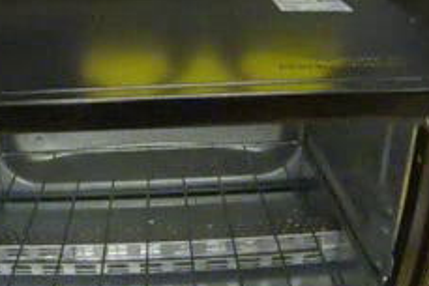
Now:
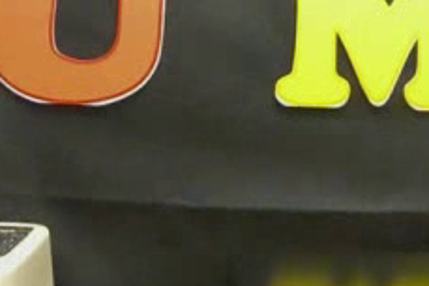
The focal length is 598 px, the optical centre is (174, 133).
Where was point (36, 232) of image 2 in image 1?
out of view
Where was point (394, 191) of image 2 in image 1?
out of view
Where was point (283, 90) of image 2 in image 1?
out of view
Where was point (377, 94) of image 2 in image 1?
out of view
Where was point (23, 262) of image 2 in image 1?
out of view
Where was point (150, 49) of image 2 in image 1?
out of view
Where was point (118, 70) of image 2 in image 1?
out of view
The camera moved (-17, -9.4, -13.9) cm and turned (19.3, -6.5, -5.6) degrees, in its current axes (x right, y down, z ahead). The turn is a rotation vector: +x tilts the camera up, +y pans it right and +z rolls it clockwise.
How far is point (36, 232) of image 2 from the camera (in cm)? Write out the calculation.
In image 1: out of view, so can't triangulate
Estimated depth ≈ 69.1 cm
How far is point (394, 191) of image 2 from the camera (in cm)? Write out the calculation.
In image 1: out of view, so can't triangulate
Estimated depth ≈ 82.0 cm
